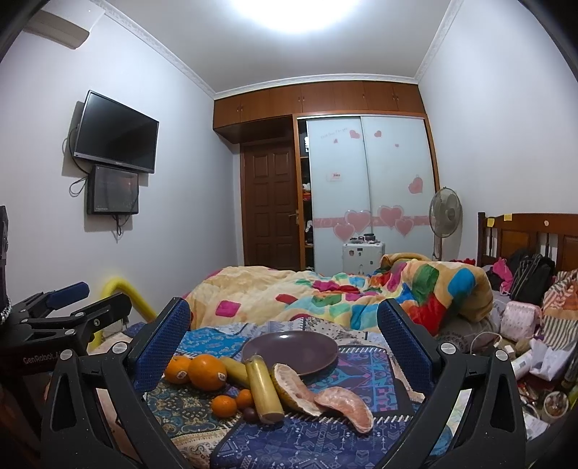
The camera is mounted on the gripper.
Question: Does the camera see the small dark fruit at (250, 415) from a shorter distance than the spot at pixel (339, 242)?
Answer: Yes.

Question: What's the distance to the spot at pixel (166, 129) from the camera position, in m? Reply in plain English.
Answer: Around 1.616 meters.

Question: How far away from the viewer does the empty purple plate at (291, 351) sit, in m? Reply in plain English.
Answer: Around 0.440 meters.

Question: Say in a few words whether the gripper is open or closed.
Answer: Open, with its jaws apart.

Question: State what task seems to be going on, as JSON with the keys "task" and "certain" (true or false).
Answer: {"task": "picking up food-like items and perhaps placing them on a plate", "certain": false}

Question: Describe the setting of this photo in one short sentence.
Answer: It is a bedroom with a wooden door, a sliding-door wardrobe and colourful patterned bedding.

